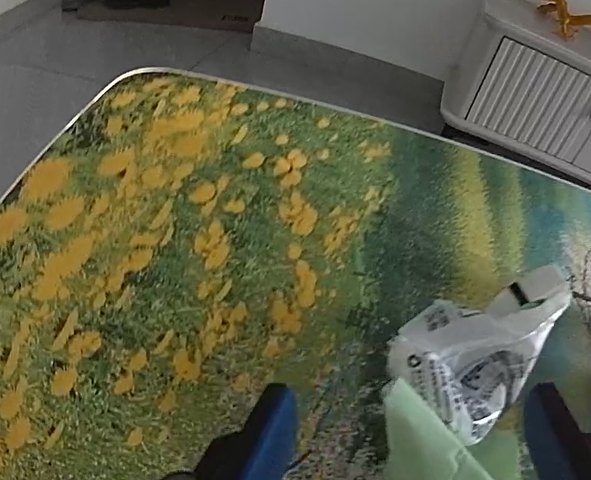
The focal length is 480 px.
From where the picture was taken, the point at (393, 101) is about 131.3 cm away.
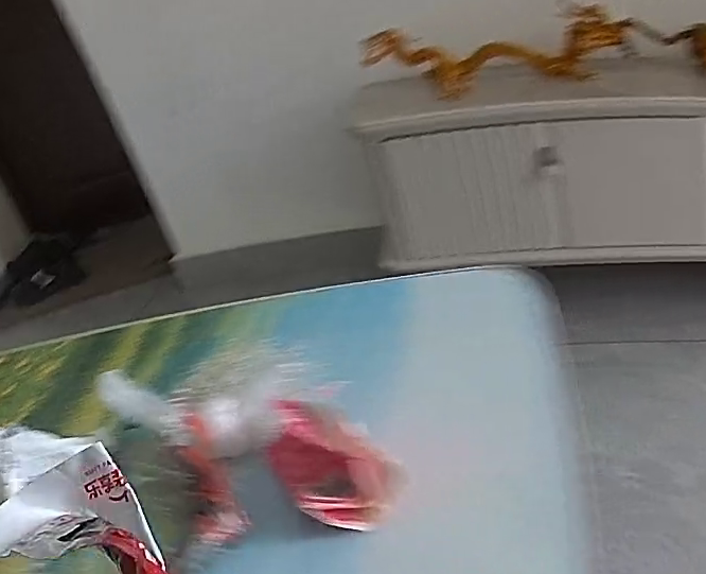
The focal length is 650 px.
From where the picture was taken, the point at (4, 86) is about 210.8 cm away.
